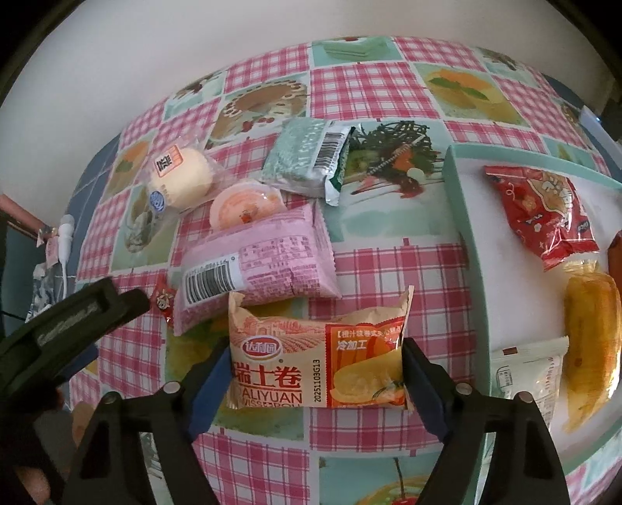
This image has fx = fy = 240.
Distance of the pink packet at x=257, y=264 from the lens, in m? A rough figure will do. Maybe 0.12 m.
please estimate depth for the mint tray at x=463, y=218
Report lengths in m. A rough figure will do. Its depth is about 0.12 m.
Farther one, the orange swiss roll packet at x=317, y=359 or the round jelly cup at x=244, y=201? It would be the round jelly cup.
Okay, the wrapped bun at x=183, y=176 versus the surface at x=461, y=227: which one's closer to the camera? The surface at x=461, y=227 is closer to the camera.
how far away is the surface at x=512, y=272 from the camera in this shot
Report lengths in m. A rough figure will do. I'd estimate 0.12 m.
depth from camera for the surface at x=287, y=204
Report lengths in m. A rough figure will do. 0.17 m.
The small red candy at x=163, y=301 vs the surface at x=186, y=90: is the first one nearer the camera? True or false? true
